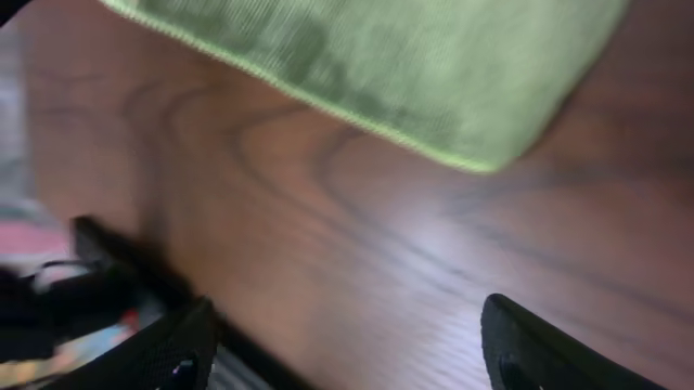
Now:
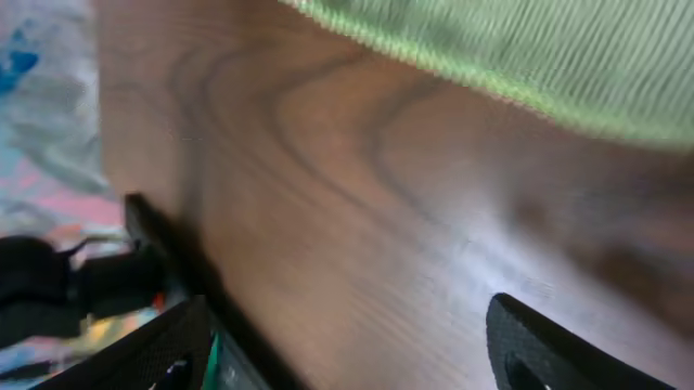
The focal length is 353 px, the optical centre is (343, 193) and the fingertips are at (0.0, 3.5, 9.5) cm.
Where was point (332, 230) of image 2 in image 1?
[298, 236]
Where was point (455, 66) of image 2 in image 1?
[372, 123]
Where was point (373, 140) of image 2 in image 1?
[323, 167]
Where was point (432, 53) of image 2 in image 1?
[356, 114]
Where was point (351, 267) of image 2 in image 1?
[319, 264]
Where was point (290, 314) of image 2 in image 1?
[264, 308]
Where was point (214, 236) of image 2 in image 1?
[182, 252]
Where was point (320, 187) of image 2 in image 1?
[283, 203]
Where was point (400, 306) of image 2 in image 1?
[357, 288]
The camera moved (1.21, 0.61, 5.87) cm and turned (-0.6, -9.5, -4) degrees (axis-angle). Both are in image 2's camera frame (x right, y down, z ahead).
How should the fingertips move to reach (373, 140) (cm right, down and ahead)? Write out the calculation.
Match in image 1: (323, 167)
Lens distortion: small
Corrected for the turn = (323, 167) rotated by (0.6, 9.5, 4) degrees = (384, 164)
Parallax in y = 164 − 140 = 24 px
Pixels from centre = 164 − 193 = -29 px
Depth = (focal length × move down − pixels from centre × move ahead) / parallax = (353 × 0.61 − (-29) × 5.87) / 24 = (215.33 − (-170.23)) / 24 = 385.56 / 24 = 16.1 cm
Right of the camera = (x − centre x) × depth / focal length = (373 − 343) × 16.1 / 353 = 1.4 cm
Down from the camera = (y − centre y) × depth / focal length = (140 − 193) × 16.1 / 353 = -2.4 cm
From the fingertips = (right, down, depth) − fingertips = (1.4, -2.4, 16.1) − (0.0, 3.5, 9.5) = (1.4, -5.9, 6.6) cm
Is that point where the fingertips would close? no
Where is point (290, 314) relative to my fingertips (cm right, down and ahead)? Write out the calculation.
Match in image 1: (264, 308)
Lens distortion: small
Corrected for the turn = (264, 308) rotated by (0.6, 9.5, 4) degrees = (316, 298)
Parallax in x = 316 − 290 = 26 px
Pixels from centre = 316 − 343 = -27 px
Depth = (focal length × move right − pixels from centre × move ahead) / parallax = (353 × 1.21 − (-27) × 5.87) / 26 = (427.13 − (-158.49)) / 26 = 585.62 / 26 = 22.5 cm
Right of the camera = (x − centre x) × depth / focal length = (290 − 343) × 22.5 / 353 = -3.4 cm
Down from the camera = (y − centre y) × depth / focal length = (314 − 193) × 22.5 / 353 = 7.7 cm
From the fingertips = (right, down, depth) − fingertips = (-3.4, 7.7, 22.5) − (0.0, 3.5, 9.5) = (-3.4, 4.2, 13.0) cm
Is that point where the fingertips would close? no
